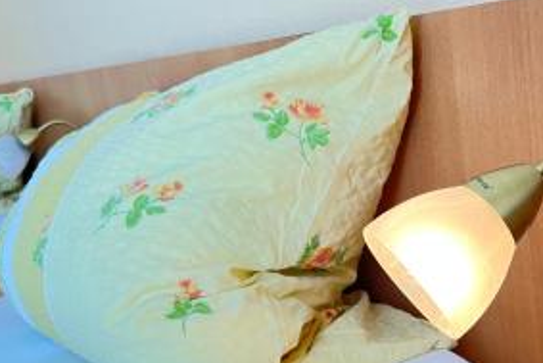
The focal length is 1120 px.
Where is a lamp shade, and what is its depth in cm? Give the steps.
Position in the image: (444, 254)
Edges: (400, 204), (488, 304)
Apparent size = sqrt((488 - 400)^2 + (304 - 204)^2) = 133 px
Real size ≈ 9.5 cm
Depth = focal length * real size / apparent size = 1120 * 9.5 / 133 = 80.0 cm
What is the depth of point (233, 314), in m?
1.150
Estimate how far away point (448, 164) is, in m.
1.242
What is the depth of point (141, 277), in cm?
115.7
